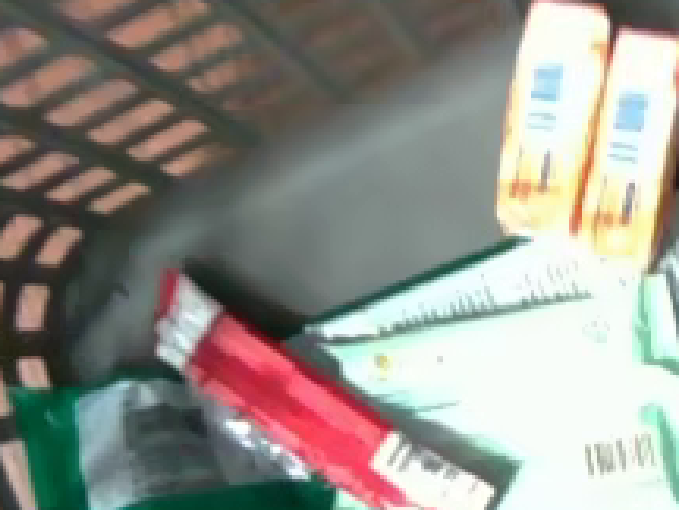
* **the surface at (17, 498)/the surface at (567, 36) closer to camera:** the surface at (567, 36)
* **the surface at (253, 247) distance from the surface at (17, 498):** 118 mm
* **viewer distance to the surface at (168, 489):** 372 mm
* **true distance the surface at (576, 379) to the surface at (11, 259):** 200 mm
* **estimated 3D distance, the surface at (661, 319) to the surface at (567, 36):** 103 mm
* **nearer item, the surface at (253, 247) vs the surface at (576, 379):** the surface at (576, 379)
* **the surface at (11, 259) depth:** 389 mm
